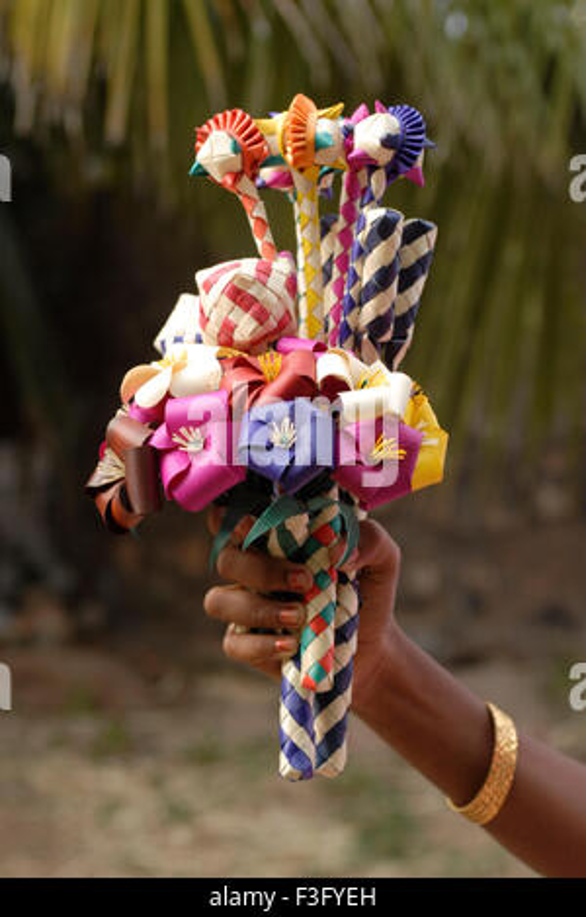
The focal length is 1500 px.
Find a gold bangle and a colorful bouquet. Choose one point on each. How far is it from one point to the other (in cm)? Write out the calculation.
Gold bangle: pixel (497, 773), depth: about 92.6 cm
Colorful bouquet: pixel (293, 384), depth: about 76.7 cm
Difference in the image plane: about 26.4 cm
Depth difference = 92.6 - 76.7 = 15.9 cm
Straight-line distance = sqrt(difference in the image plane^2 + depth difference^2) = sqrt(26.4^2 + 15.9^2) = 30.8 cm
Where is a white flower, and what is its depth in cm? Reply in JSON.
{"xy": [174, 376], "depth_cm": 78.7}
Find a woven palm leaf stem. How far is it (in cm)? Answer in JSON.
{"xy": [340, 689], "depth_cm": 81.8}
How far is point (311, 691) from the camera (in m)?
0.801
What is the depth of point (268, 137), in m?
0.834
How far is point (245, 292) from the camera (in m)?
0.801
